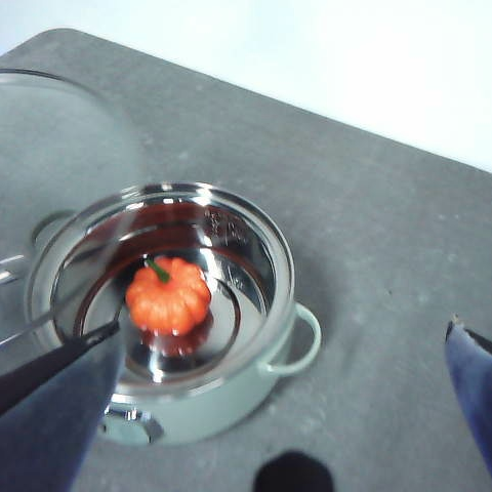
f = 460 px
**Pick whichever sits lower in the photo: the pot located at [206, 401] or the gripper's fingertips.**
the pot located at [206, 401]

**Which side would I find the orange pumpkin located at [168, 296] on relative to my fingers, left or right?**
left

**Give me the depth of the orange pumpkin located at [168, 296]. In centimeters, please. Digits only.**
44.7

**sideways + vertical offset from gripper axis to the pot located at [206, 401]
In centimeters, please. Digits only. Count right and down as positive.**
[-6.4, +18.3]

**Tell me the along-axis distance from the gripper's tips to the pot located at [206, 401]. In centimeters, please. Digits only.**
19.0

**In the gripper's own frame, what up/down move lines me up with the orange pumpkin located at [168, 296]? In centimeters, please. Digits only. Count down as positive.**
+13.6

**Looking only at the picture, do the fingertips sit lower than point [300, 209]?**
yes

